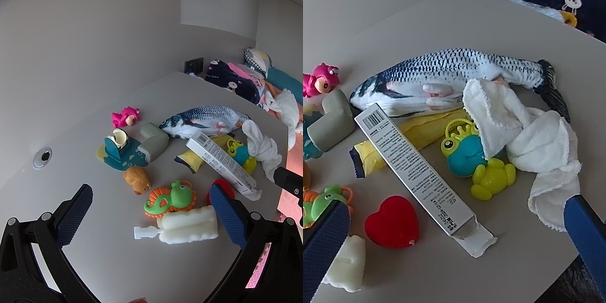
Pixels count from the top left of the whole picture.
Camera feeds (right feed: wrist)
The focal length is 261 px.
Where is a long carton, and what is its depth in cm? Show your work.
Location: (413, 168)
Endpoints: (410, 193), (436, 171)
Size in pixels = sqrt((436 - 410)**2 + (193 - 171)**2) = 34 px
Real size ~ 2.8 cm
Distance from the camera = focal length * real size / size in pixels = 261 * 2.8 / 34 = 21.5 cm
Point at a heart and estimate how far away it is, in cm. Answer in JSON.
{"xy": [391, 221], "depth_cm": 20.5}
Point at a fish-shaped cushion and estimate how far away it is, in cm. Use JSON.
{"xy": [438, 71], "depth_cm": 27.1}
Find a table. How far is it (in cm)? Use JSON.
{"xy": [413, 299], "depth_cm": 18.0}
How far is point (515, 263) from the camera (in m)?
0.19
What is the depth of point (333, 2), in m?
0.39
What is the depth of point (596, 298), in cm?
64.9
